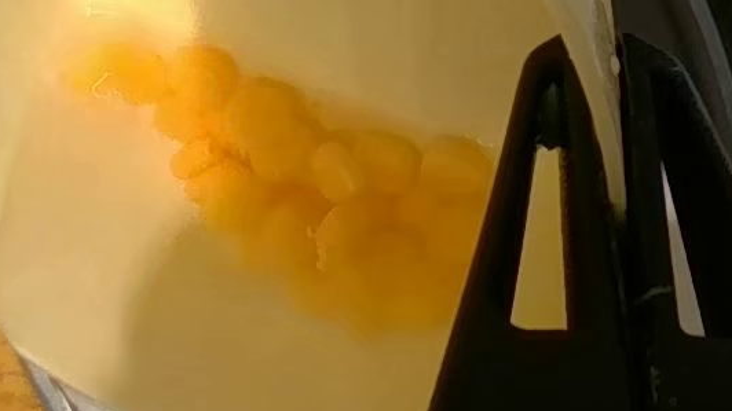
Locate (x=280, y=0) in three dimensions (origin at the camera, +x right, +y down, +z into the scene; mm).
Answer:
(-16, -40, 173)

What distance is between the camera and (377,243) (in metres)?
0.173

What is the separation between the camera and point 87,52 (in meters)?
0.180

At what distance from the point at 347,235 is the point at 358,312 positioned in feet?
0.049

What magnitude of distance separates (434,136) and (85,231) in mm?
67

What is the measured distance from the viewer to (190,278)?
18.0 cm

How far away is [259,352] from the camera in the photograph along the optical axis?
0.577ft

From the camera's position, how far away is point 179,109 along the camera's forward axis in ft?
0.596

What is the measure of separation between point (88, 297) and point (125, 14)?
0.054m

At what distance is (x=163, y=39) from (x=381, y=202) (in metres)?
0.055

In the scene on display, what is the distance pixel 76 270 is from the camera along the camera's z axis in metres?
0.175

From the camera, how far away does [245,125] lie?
17.9 cm

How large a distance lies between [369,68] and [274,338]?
0.054 meters

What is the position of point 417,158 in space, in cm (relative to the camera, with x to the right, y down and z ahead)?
(1.0, -0.9, 17.2)

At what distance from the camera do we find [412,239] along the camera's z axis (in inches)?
6.71

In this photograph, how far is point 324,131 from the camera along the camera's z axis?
0.178 meters

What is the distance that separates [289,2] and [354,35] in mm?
14

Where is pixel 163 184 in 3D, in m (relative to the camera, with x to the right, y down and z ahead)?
(-0.038, -0.005, 0.183)
